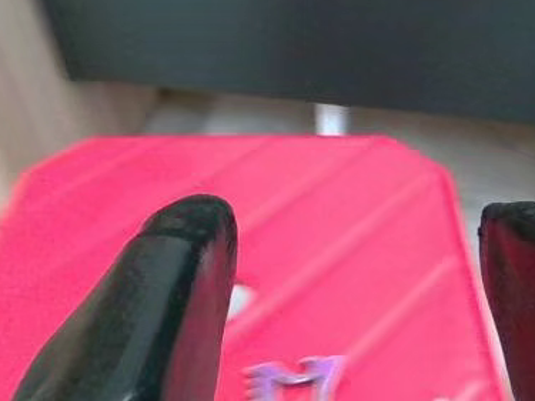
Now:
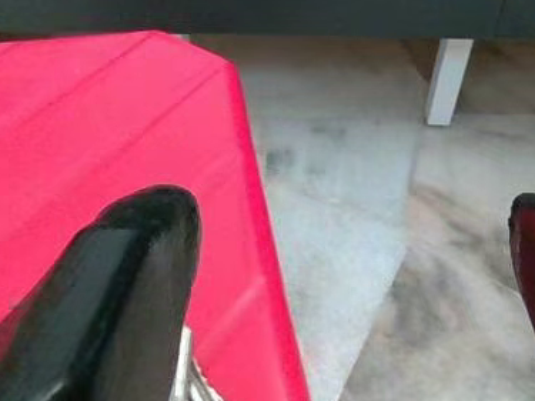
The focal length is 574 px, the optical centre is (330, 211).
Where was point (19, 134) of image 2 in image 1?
[283, 218]
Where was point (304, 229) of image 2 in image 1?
hidden
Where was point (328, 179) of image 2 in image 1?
hidden
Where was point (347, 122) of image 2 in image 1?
[479, 194]
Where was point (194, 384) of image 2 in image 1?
out of view
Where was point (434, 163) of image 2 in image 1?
out of view
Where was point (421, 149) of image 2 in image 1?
out of view
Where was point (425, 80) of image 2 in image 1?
out of view
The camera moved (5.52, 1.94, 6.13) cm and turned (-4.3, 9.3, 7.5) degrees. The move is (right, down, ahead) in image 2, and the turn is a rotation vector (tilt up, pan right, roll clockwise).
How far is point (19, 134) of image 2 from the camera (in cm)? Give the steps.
In image 1: (283, 218)
Lens distortion: small
With the camera's turn undone = (283, 218) rotated by (4.3, -9.3, -7.5) degrees = (186, 187)
Disparity in x = 186 - 19 = 167 px
Pixels from centre = 186 - 330 = -144 px
Depth = (focal length · move right - pixels from centre · move ahead) / disparity = (574 · 5.52 - (-144) · 6.13) / 167 = (3168.48 - (-882.72)) / 167 = 4051.2 / 167 = 24.3 cm
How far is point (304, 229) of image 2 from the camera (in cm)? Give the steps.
In image 1: hidden, so can't triangulate
Estimated depth ≈ 78.8 cm
